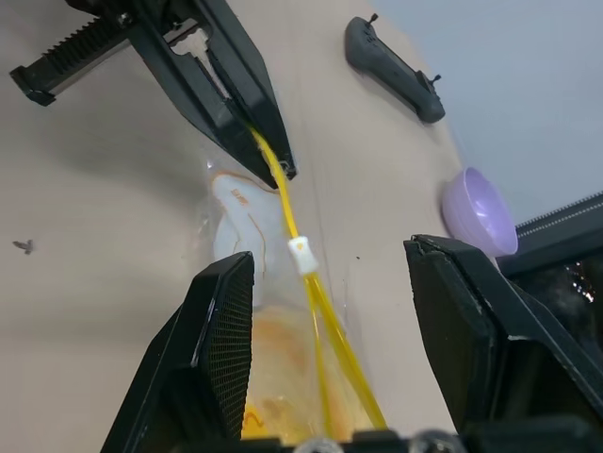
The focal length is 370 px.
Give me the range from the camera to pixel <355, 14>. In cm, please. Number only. 61.8
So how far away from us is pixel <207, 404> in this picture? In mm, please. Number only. 66
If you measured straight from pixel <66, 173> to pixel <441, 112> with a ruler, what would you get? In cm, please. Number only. 53.2
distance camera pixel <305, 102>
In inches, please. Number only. 15.4
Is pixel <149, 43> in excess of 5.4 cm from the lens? yes
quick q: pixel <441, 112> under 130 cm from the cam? yes
